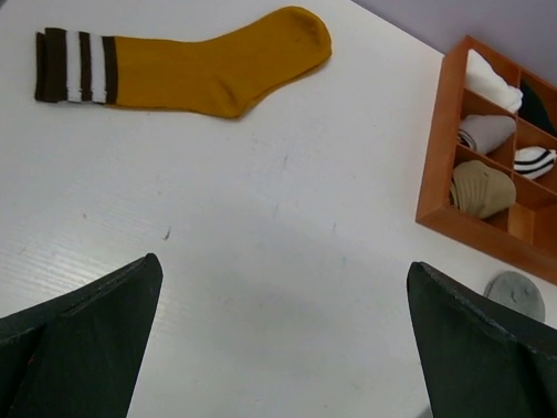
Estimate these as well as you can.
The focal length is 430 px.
(1) Which horizontal direction in the frame leads the sock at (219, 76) to the striped cuff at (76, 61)?
Solution: Left.
(2) Is the gripper's fingertip position short of the striped cuff after moving 480 millimetres forward?
Solution: No.
